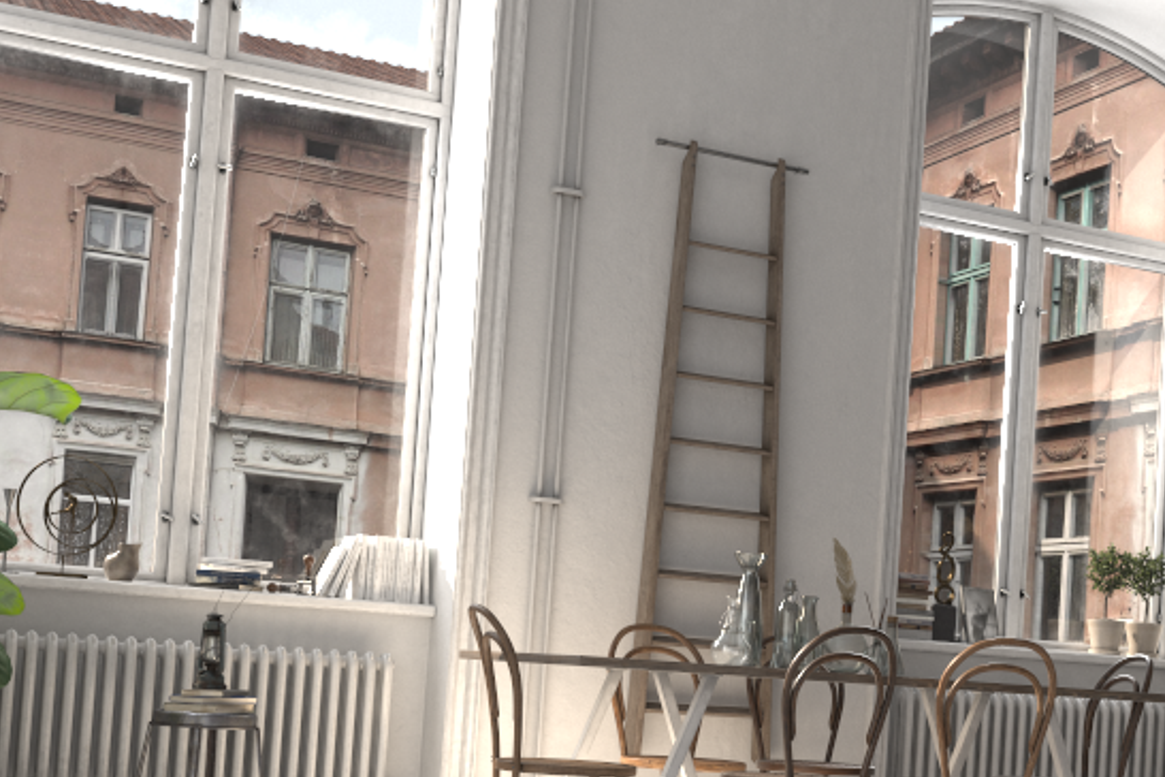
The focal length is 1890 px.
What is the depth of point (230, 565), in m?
6.846
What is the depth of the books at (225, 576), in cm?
683.6
